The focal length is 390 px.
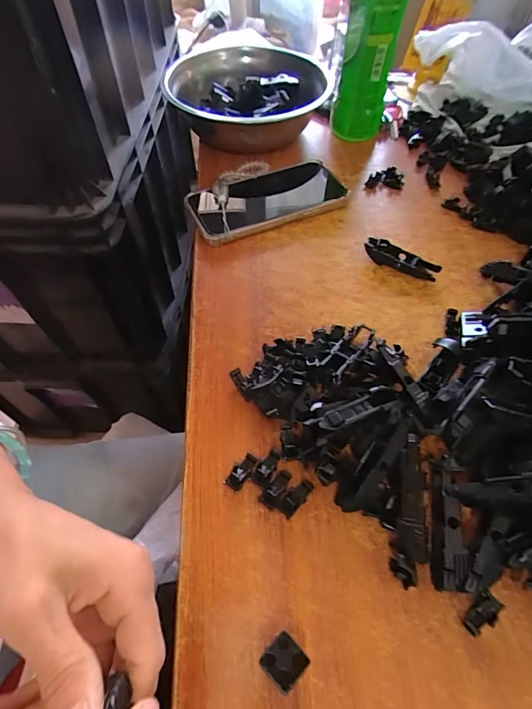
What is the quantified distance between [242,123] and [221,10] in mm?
858

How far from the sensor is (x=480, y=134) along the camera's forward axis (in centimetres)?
48.7

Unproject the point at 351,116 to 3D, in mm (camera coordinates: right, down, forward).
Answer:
(104, -288, 479)

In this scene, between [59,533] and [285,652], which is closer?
[59,533]

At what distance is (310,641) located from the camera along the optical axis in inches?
8.58

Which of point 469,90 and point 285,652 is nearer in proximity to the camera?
point 285,652

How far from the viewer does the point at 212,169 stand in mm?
535

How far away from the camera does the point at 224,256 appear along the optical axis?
392 mm

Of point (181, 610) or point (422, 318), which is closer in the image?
point (181, 610)

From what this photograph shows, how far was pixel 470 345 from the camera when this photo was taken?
292mm

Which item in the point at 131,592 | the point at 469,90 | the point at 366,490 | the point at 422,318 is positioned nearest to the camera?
the point at 131,592

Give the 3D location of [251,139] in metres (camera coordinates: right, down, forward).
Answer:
(-0.017, -0.249, 0.456)

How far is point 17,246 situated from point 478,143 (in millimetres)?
561

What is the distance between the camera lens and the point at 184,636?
0.717 feet

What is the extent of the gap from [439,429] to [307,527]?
10.8 cm

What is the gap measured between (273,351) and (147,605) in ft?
0.633

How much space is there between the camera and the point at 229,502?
10.24 inches

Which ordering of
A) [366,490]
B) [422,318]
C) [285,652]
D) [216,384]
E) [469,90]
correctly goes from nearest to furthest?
1. [285,652]
2. [366,490]
3. [216,384]
4. [422,318]
5. [469,90]

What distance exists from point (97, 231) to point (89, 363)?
28.5 centimetres

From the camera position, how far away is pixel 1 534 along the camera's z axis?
172 mm

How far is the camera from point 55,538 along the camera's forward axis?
0.574ft

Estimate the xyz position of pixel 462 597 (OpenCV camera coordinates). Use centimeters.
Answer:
(11.4, 14.1, 22.9)

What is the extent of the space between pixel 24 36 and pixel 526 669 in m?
0.528
